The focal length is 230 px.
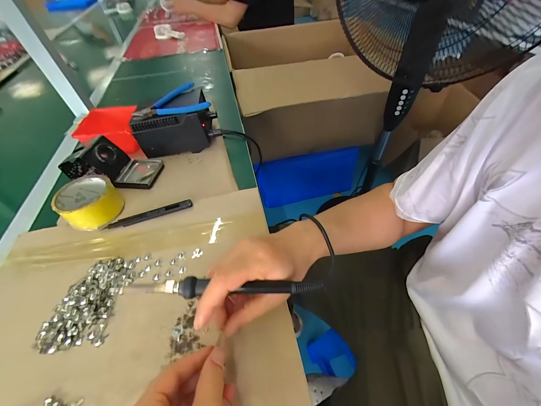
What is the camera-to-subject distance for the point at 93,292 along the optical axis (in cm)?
31.6

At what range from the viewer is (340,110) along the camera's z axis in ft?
3.94

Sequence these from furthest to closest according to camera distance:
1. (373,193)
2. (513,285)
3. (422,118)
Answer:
(422,118) > (373,193) > (513,285)

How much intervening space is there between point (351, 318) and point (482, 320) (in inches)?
7.35

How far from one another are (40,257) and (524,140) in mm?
614

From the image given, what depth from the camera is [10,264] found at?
0.36 m

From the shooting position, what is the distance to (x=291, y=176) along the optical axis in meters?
1.26

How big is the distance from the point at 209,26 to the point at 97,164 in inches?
47.30

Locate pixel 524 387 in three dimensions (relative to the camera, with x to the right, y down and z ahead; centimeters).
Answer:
(24.3, 17.6, 22.4)

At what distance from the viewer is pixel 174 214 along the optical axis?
1.293ft

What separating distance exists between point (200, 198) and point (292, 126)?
0.88 metres

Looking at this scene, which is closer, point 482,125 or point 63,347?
point 482,125

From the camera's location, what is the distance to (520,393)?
0.740 feet

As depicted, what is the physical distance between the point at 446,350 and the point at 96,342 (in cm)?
43.2

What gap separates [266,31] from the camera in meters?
1.15

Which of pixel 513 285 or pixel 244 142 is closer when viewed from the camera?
pixel 513 285

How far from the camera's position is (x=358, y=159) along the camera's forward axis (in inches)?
48.36

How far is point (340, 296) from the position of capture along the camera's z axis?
437mm

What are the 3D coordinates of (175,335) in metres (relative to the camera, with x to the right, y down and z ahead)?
(-0.113, 0.158, 0.279)

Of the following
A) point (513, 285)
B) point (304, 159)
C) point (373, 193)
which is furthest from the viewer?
point (304, 159)

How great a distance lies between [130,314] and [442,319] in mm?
408

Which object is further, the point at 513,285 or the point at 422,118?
the point at 422,118

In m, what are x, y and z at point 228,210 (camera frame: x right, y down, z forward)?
(-0.071, 0.013, 0.399)
